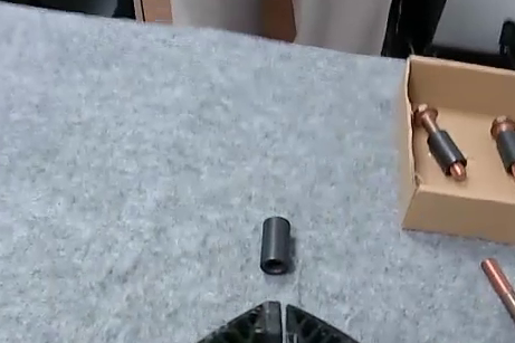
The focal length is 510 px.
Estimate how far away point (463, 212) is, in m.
0.325
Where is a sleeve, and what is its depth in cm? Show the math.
Pixel: (275, 244)
Edges: (276, 216), (276, 274)
Size in pixels = 274 − 216 = 58 px
Physical size ≈ 3.7 cm
Distance = focal length × physical size ÷ size in pixels = 510 × 3.7 ÷ 58 = 32.5 cm
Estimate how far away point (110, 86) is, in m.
0.444
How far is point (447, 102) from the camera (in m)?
0.425
